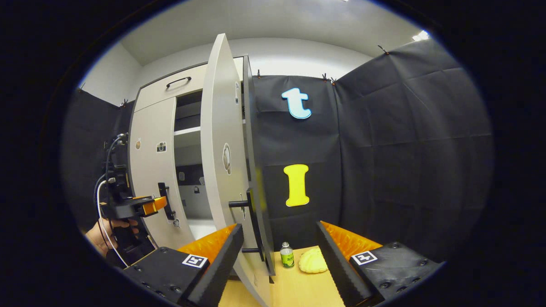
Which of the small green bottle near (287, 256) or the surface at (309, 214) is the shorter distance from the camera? the small green bottle near (287, 256)
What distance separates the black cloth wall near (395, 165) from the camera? Around 59.4 centimetres.
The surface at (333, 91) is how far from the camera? Approximately 109.0 centimetres.
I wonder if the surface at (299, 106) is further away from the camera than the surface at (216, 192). yep
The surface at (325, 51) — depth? The camera is 116.8 centimetres from the surface at (325, 51).
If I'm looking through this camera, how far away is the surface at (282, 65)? Maybe 108.4 centimetres.
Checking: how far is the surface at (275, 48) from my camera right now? Looks like 110.1 centimetres.
